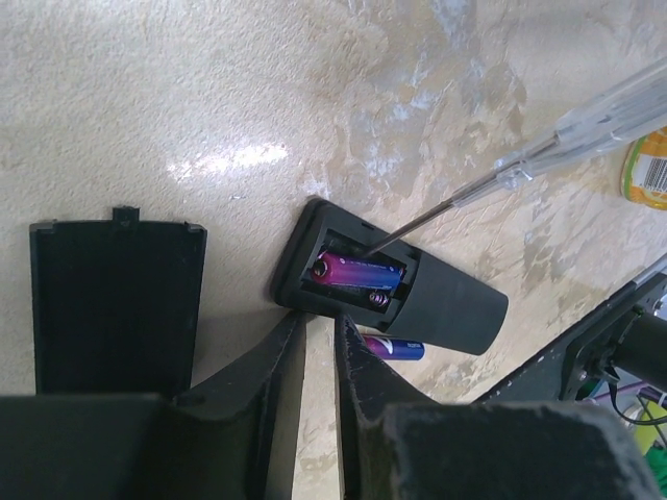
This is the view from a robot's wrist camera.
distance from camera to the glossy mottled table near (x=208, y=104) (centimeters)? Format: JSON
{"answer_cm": 10.3}
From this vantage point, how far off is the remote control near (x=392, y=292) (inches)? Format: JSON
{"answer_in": 6.4}
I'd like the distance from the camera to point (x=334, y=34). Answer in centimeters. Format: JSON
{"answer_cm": 11.6}
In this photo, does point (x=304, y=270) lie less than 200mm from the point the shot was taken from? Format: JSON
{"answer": true}
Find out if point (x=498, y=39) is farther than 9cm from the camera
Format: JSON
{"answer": true}
